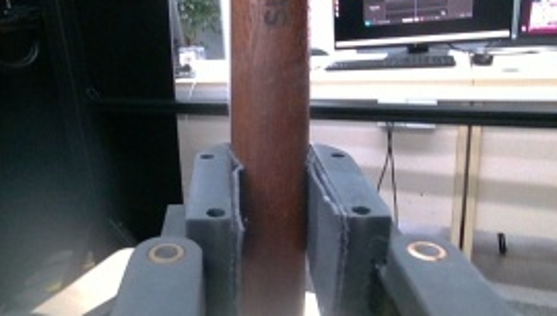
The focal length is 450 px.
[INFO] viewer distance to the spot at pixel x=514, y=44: 1.64 meters
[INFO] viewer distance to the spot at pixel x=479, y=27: 1.65 meters
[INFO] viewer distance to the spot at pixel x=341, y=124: 1.54 meters
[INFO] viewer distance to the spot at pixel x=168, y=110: 1.34 meters
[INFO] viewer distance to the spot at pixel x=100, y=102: 1.45 meters
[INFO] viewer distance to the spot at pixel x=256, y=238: 0.10 meters
